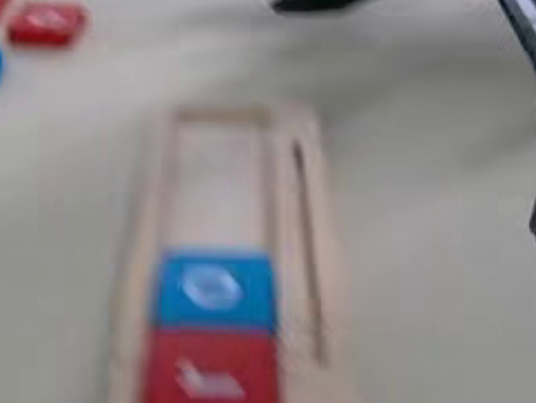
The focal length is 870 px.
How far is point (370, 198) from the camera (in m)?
0.28
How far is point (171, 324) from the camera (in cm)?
22.2
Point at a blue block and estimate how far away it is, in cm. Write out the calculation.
Position in the image: (207, 288)
Edges: (159, 287), (276, 294)
Apparent span = √((276 - 159)² + (294 - 287)²) = 117 px
Physical span ≈ 3.1 cm
Depth = focal length × physical span / apparent span = 870 × 3.1 / 117 = 23.1 cm
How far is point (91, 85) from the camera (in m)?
0.35
